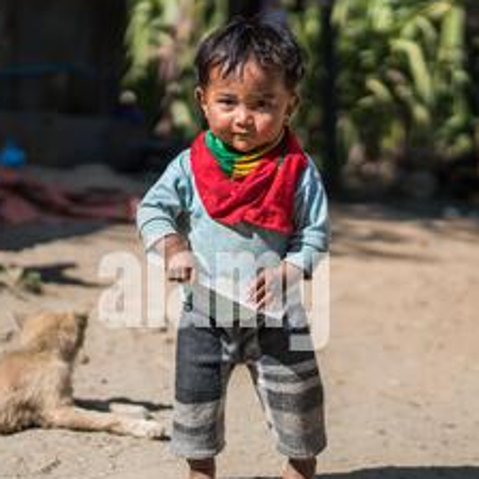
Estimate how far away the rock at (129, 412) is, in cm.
389.4
